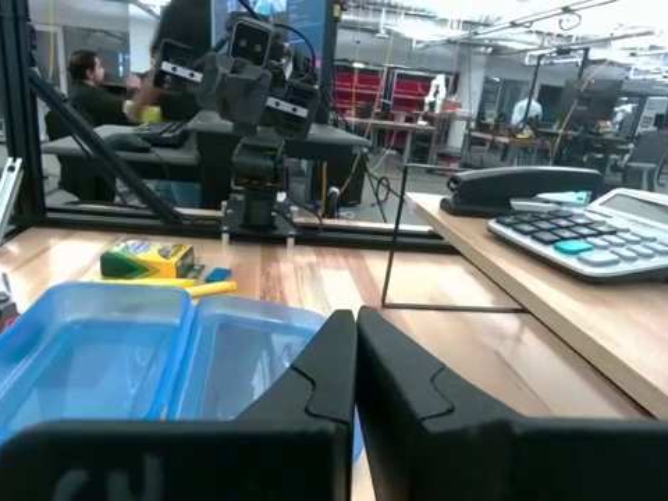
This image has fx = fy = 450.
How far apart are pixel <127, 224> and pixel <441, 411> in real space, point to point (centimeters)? ~72.8 cm
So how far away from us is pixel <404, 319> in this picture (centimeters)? ~53.9 cm
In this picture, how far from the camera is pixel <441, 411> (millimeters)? ~61 mm
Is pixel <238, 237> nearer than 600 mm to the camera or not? no
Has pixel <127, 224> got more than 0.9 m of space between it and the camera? no
